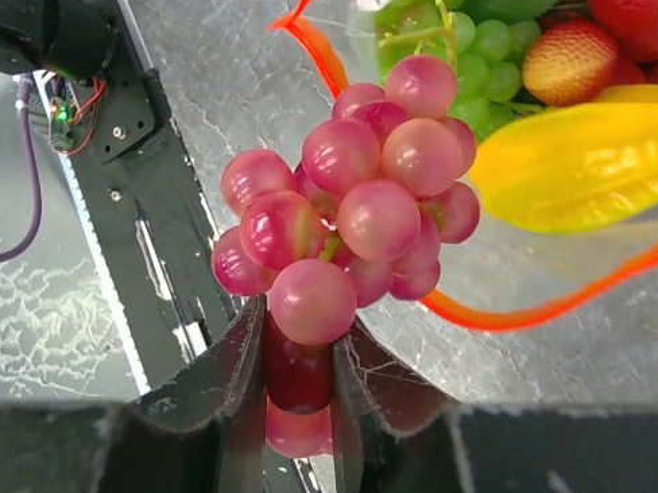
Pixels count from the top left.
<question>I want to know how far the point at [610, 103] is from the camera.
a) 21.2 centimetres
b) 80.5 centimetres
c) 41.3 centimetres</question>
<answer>a</answer>
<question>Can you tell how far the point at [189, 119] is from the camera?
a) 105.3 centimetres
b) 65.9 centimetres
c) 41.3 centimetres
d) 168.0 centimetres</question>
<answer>c</answer>
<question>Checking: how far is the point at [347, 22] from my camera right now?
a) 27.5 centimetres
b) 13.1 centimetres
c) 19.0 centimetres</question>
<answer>c</answer>
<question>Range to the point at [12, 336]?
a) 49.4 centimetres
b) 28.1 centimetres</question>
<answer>a</answer>
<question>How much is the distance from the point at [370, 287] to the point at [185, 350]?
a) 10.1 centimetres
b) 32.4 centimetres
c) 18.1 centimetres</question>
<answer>b</answer>
